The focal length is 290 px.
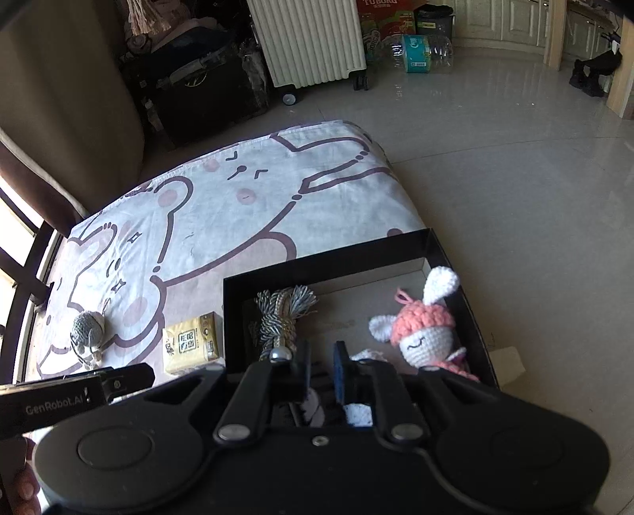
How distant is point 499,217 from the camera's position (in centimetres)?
53.4

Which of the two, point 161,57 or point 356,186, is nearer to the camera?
point 356,186

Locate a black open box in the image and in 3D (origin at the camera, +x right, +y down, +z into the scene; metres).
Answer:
[328, 263], at (0.005, -0.011, 0.269)

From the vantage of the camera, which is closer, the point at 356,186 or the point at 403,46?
the point at 356,186

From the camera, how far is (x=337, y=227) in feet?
1.179

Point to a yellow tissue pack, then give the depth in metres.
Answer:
(190, 342), 0.280 metres

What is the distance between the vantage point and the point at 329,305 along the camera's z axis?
0.301 meters

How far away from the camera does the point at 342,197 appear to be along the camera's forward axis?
0.386 meters

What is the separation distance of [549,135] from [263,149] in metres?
0.862

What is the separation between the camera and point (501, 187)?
57.1cm

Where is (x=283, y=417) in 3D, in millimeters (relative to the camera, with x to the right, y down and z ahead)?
(-30, 109, 207)

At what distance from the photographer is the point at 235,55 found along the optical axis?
782 mm

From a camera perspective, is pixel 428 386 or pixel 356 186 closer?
pixel 428 386

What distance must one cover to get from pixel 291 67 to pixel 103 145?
0.676 m

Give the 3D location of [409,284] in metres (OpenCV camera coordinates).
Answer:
(0.089, 0.010, 0.296)

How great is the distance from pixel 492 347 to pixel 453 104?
2.598ft

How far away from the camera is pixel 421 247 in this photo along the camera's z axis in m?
0.273

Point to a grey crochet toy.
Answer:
(87, 329)

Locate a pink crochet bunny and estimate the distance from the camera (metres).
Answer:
(422, 329), 0.217 metres

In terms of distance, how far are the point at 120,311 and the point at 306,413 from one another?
0.326 meters

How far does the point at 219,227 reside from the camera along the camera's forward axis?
15.71 inches
